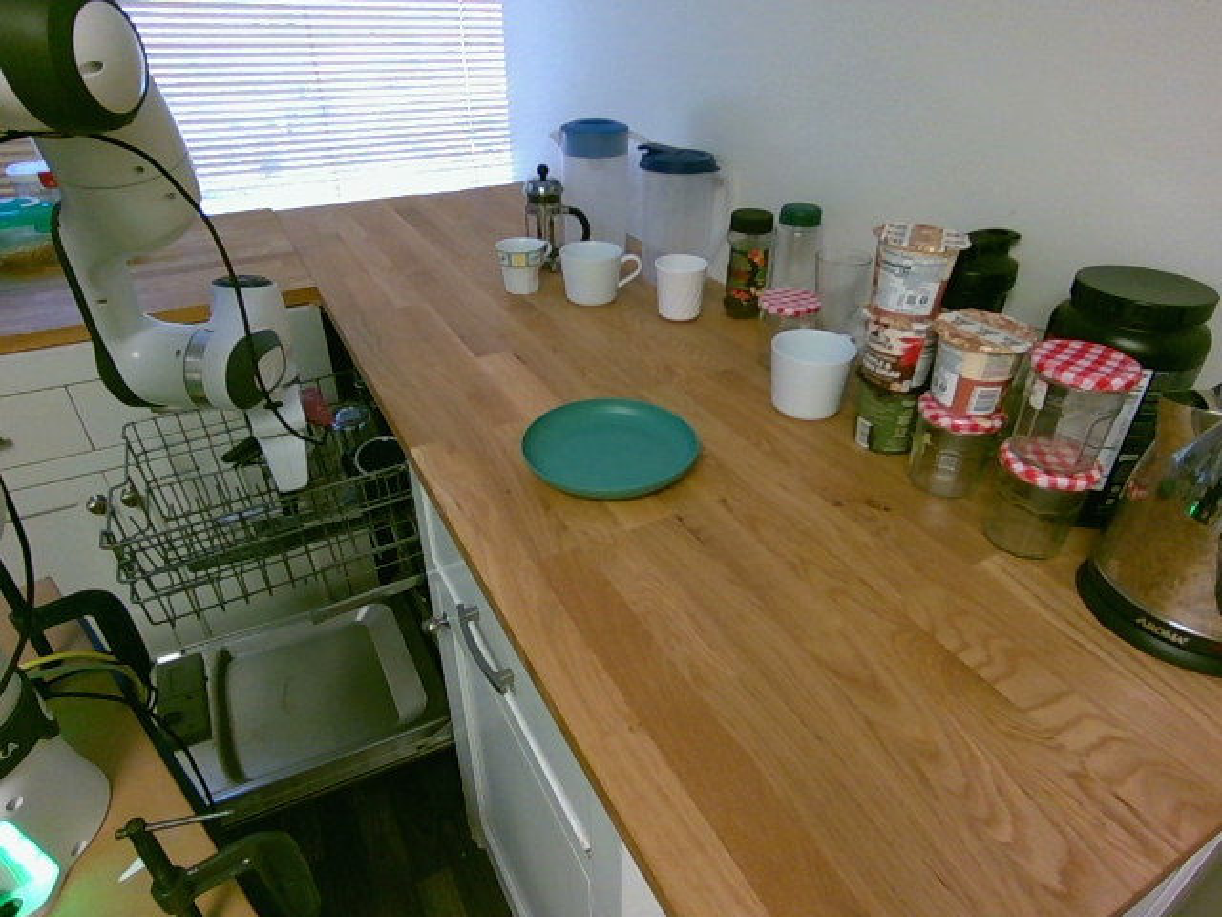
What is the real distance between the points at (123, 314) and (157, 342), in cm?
4.4
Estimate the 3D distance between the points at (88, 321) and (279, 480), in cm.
27.1
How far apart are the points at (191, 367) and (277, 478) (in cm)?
18.3
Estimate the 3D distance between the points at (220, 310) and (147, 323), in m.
0.077
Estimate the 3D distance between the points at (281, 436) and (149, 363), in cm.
16.9
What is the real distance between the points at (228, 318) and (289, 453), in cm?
18.2
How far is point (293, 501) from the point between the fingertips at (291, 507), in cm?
2.3
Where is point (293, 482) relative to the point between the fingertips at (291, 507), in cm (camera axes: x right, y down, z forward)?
5.9, -4.1, -12.9
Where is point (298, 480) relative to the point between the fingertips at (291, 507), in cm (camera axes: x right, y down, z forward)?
6.5, -4.3, -12.7
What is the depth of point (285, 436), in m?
0.929
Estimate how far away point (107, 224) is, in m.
0.657
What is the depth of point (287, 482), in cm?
94.5
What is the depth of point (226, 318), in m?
0.840
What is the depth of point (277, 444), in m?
0.923
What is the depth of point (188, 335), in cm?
82.1
